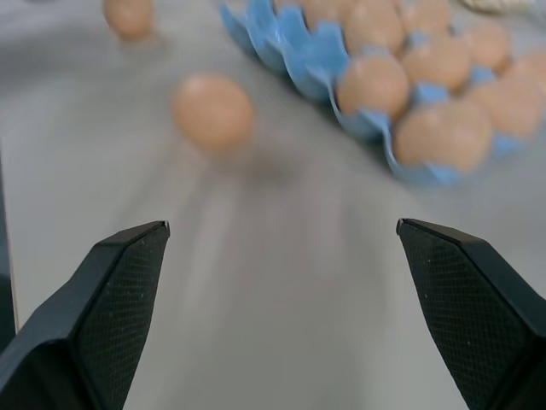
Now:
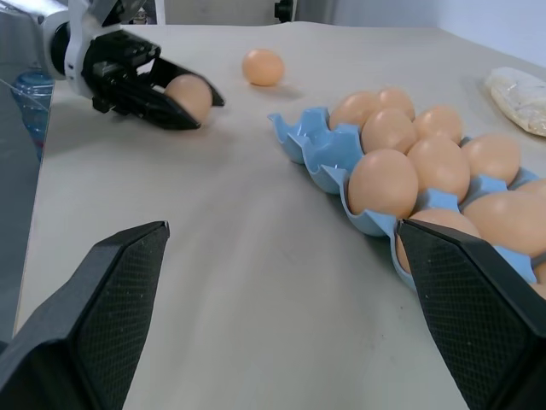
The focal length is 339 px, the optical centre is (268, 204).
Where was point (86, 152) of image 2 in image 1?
[44, 79]
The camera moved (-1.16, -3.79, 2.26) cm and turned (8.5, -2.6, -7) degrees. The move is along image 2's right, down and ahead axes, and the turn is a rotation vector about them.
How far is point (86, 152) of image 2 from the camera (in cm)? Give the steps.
In image 1: (44, 79)
Lens distortion: small
With the camera's turn undone = (44, 79) rotated by (-8.5, 2.6, 7) degrees = (88, 113)
Disparity in y = 113 - 152 = -39 px
Pixels from centre = 113 - 204 = -91 px
Depth = (focal length · move down - pixels from centre · move ahead) / disparity = (339 · (-3.79) - (-91) · 2.26) / (-39) = (-1284.81 - (-205.66)) / (-39) = -1079.15 / (-39) = 27.7 cm
